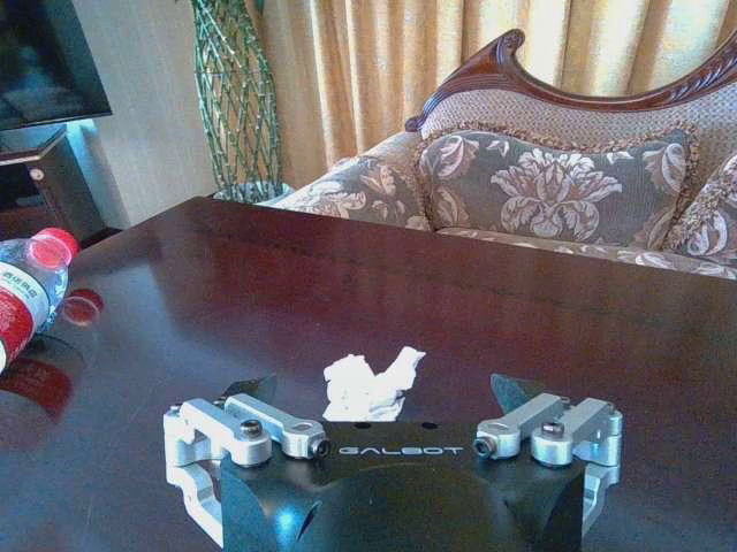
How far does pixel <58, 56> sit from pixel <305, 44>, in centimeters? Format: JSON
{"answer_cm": 106.8}
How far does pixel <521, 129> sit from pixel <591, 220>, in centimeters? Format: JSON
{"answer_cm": 33.1}
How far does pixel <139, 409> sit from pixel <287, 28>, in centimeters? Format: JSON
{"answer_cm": 237.9}
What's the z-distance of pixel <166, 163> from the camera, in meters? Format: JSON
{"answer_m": 2.470}
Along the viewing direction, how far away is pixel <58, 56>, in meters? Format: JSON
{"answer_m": 1.726}
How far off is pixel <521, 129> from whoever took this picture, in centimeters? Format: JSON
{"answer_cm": 128.3}
